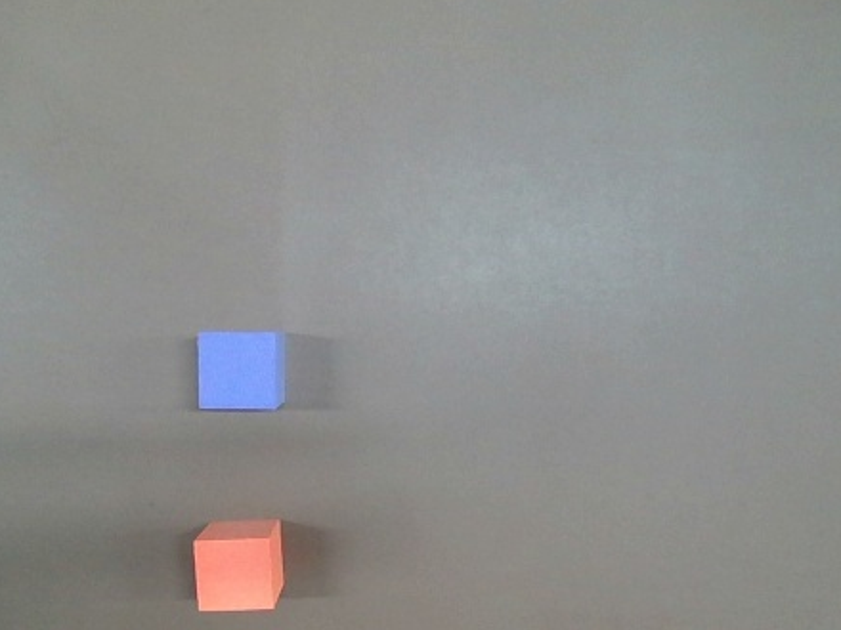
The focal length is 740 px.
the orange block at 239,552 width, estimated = 69 millimetres
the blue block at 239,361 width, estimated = 67 millimetres
